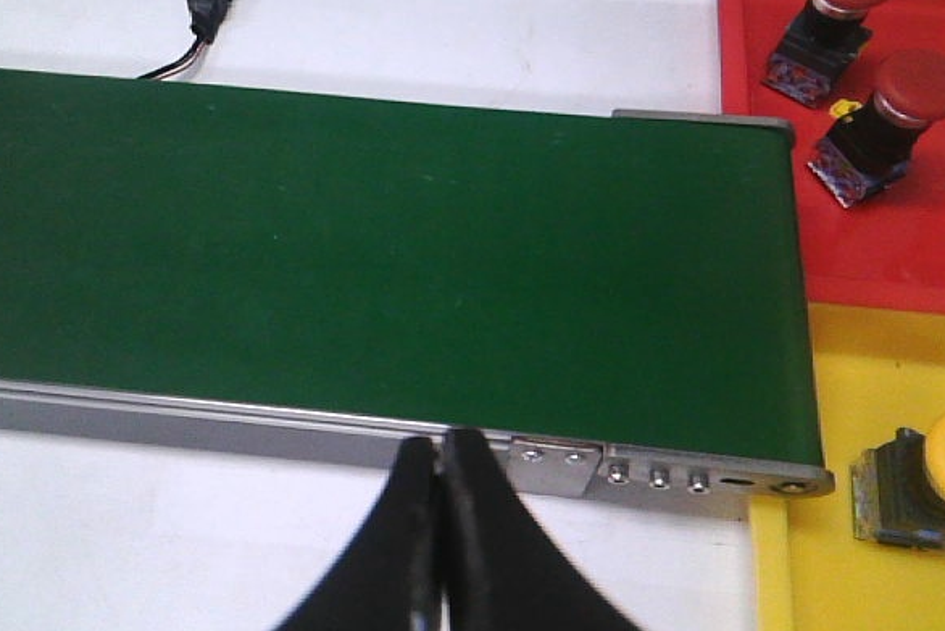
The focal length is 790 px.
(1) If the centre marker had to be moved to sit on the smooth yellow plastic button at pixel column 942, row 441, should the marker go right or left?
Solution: right
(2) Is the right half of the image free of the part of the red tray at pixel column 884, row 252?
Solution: no
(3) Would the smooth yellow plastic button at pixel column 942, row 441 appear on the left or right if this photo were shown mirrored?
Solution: left
